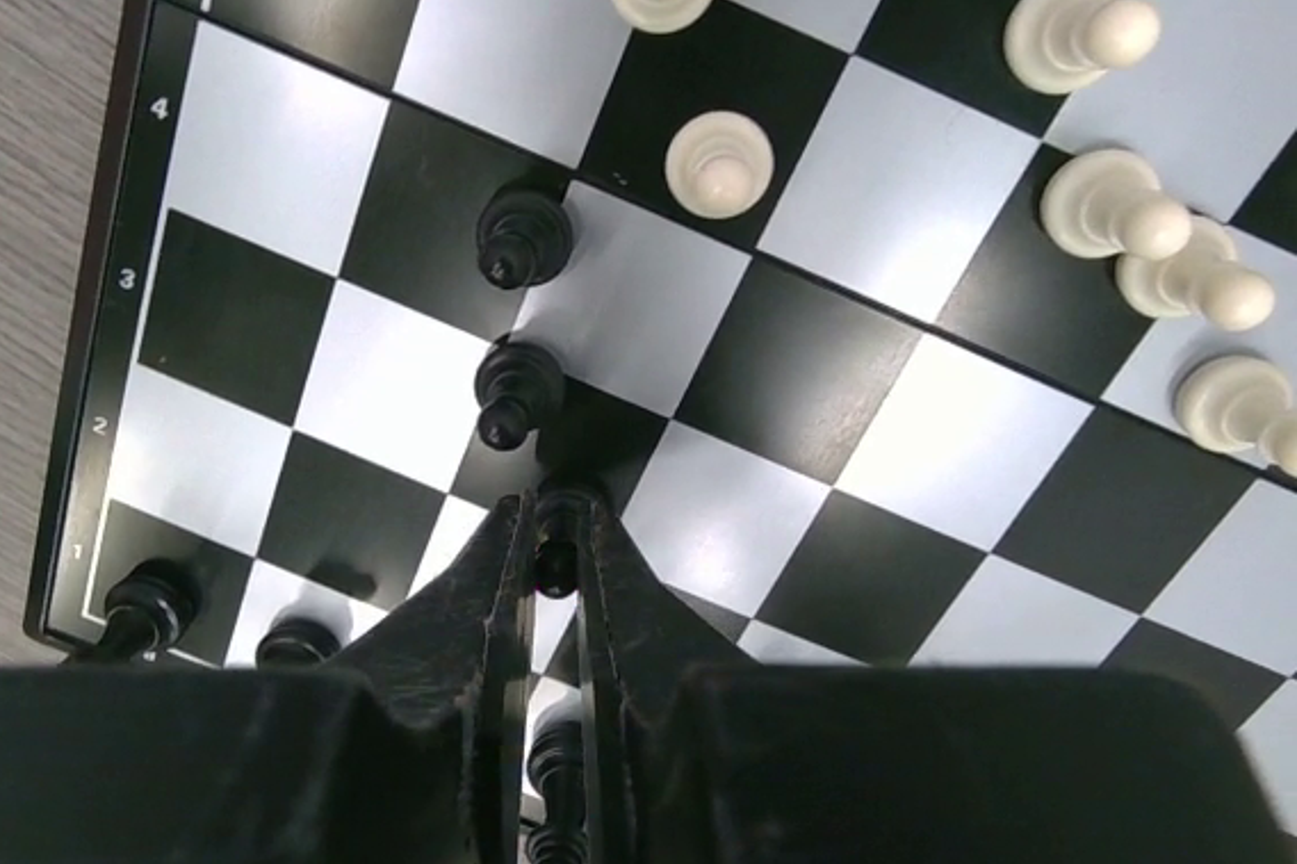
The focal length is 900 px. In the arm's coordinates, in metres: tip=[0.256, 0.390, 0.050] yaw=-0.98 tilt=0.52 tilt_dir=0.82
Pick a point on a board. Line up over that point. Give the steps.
Board: at (869, 418)
Spot straight below the gripper: (563, 495)
Error right in the picture ≈ 0.052 m
Error up in the picture ≈ 0.015 m
Picture right, in the arm's axes = (cos(yaw), sin(yaw)) = (cos(-0.98), sin(-0.98)) = (0.557, -0.830)
Picture up, in the arm's axes = (-sin(yaw), cos(yaw)) = (0.830, 0.557)
Move = error right * picture right + error up * picture up = 0.052 * (0.557, -0.830) + 0.015 * (0.830, 0.557) = (0.041, -0.035) m
Target = tip + move = (0.256, 0.390) + (0.041, -0.035) = (0.297, 0.355) m
Length of the move = sqrt(0.041^2 + (-0.035)^2) = 0.054 m
Lined up before moving (within 0.02 m)? 0.054 >= 0.02, so no
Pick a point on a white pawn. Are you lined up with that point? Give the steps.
White pawn: at (1077, 28)
Spot straight below the gripper: (563, 495)
Error right in the picture ≈ 0.068 m
Error up in the picture ≈ 0.076 m
Picture right, in the arm's axes = (cos(yaw), sin(yaw)) = (cos(-0.98), sin(-0.98)) = (0.557, -0.830)
Picture up, in the arm's axes = (-sin(yaw), cos(yaw)) = (0.830, 0.557)
Move = error right * picture right + error up * picture up = 0.068 * (0.557, -0.830) + 0.076 * (0.830, 0.557) = (0.101, -0.014) m
Target = tip + move = (0.256, 0.390) + (0.101, -0.014) = (0.357, 0.376) m
Length of the move = sqrt(0.101^2 + (-0.014)^2) = 0.102 m
Lined up (within 0.02 m)? 0.102 >= 0.02, so no
